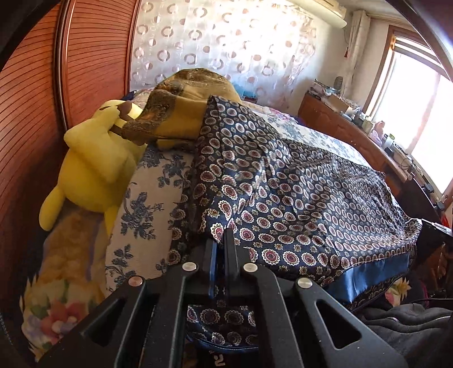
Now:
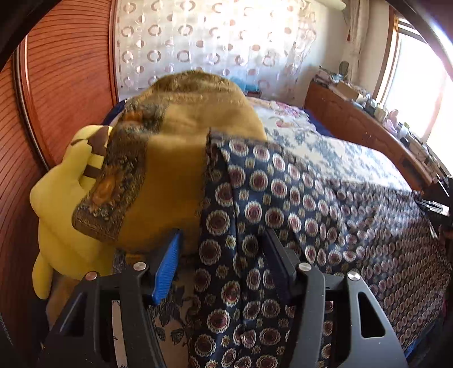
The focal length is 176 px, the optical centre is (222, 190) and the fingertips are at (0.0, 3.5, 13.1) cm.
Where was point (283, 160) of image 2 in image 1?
[246, 117]
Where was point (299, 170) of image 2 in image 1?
[256, 126]
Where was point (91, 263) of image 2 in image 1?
[110, 182]
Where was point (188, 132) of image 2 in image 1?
[198, 98]
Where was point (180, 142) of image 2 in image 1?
[194, 100]
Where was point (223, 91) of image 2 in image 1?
[220, 83]
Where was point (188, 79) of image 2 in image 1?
[198, 73]
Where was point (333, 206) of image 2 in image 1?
[279, 149]
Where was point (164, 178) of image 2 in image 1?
[184, 112]
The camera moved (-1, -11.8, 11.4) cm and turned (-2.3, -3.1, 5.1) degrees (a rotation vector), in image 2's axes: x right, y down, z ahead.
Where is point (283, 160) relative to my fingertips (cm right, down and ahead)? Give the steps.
Match in image 1: (246, 117)
Lens distortion: too large to triangulate
Depth by eye ≈ 13.7 cm
Right of the camera ≈ 5.0 cm
Down from the camera ≈ -2.5 cm
From the fingertips = (right, down, depth) - fingertips = (5.0, -2.5, 13.7) - (0.0, 3.5, 13.1) = (5.0, -6.0, 0.6) cm
Between the fingers? no
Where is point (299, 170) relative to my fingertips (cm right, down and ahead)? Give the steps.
Match in image 1: (256, 126)
Lens distortion: too large to triangulate
Depth by eye ≈ 14.4 cm
Right of the camera ≈ 6.8 cm
Down from the camera ≈ -1.8 cm
From the fingertips = (right, down, depth) - fingertips = (6.8, -1.8, 14.4) - (0.0, 3.5, 13.1) = (6.8, -5.3, 1.3) cm
Between the fingers? no
